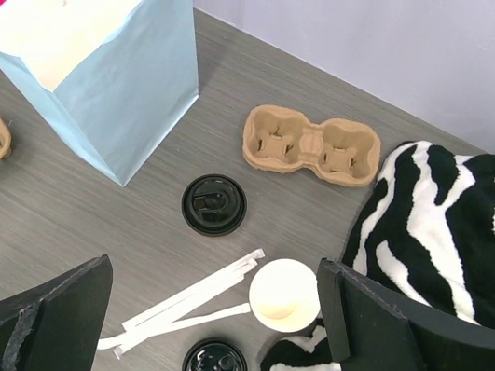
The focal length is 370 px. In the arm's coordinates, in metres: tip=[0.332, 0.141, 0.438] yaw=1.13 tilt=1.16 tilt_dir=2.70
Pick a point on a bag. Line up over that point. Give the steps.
Bag: pixel (105, 69)
Spot straight below the gripper: (214, 312)
Gap right in the image ≈ -0.120 m
Gap up in the image ≈ 0.238 m
Image right, in the arm's axes = (cos(yaw), sin(yaw)) = (cos(1.13), sin(1.13)) = (0.427, 0.904)
Image up, in the arm's axes = (-sin(yaw), cos(yaw)) = (-0.904, 0.427)
Move = gap right × image right + gap up × image up = -0.120 × (0.427, 0.904) + 0.238 × (-0.904, 0.427) = (-0.266, -0.007) m
Target = tip + move = (0.332, 0.141) + (-0.266, -0.007) = (0.066, 0.134) m
Length of the move = √((-0.266)² + (-0.007)²) = 0.266 m
Lined up to begin with (within 0.02 m)? 0.266 ≥ 0.02, so no
